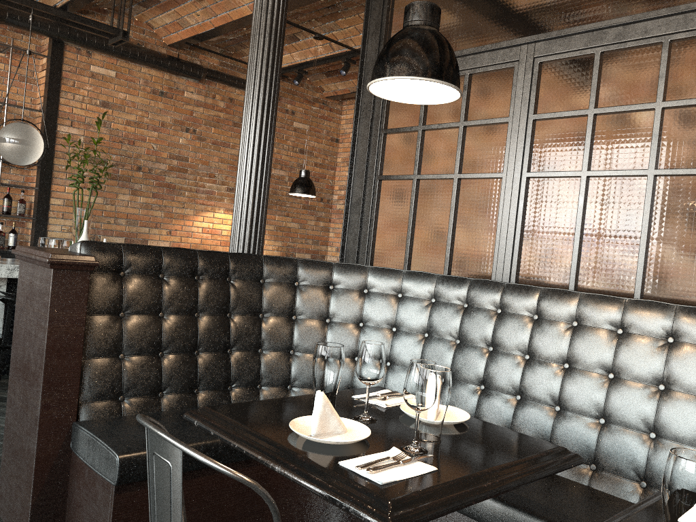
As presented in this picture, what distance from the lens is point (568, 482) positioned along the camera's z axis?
2.24 m

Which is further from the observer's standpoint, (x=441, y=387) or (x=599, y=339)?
(x=599, y=339)

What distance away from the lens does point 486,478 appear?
1.52 meters

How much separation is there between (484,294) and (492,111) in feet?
3.79

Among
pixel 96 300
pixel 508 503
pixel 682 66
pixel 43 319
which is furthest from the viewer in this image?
pixel 682 66

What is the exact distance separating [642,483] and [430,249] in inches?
70.3

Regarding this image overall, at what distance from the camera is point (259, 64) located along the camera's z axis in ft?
11.5

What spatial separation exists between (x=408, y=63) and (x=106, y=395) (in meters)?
1.77

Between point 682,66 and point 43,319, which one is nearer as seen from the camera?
point 43,319

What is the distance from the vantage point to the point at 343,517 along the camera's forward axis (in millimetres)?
2550

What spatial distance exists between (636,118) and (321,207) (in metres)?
6.59

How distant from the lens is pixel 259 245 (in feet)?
11.7

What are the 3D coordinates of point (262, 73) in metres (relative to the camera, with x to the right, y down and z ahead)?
(-0.50, -1.09, 3.51)

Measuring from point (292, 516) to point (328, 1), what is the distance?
194 inches

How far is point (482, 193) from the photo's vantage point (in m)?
3.36

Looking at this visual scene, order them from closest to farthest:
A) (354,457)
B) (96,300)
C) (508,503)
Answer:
(354,457) < (508,503) < (96,300)

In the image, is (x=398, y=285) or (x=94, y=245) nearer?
(x=94, y=245)

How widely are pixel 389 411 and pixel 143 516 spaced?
969mm

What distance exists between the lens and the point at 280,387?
299 centimetres

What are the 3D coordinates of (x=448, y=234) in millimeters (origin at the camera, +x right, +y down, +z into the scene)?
(581, -152, 3494)

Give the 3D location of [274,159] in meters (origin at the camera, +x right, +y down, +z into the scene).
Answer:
(-1.04, -1.43, 8.47)

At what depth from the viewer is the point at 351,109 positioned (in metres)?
9.12

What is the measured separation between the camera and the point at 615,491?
85.5 inches
